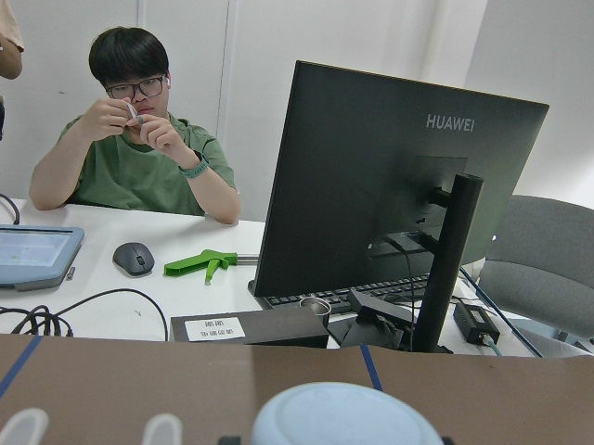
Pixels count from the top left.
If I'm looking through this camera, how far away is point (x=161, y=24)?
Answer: 209.0 cm
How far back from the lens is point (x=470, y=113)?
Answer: 64.3 cm
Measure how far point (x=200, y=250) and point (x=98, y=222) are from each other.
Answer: 27.4 cm
